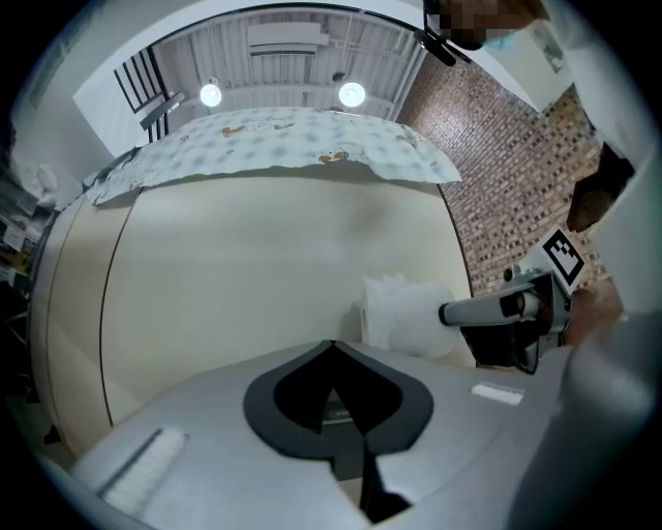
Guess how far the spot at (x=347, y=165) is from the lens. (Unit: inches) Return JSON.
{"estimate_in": 13.5}

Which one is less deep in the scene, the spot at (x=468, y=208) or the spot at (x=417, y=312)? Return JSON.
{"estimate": "spot at (x=417, y=312)"}

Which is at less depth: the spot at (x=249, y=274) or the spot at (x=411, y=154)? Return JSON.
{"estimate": "spot at (x=249, y=274)"}

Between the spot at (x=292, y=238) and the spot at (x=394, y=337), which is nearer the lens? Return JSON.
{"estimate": "spot at (x=394, y=337)"}

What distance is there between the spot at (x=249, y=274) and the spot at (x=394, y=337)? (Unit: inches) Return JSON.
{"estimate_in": 8.8}

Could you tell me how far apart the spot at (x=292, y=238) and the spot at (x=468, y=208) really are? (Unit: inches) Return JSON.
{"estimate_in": 91.3}

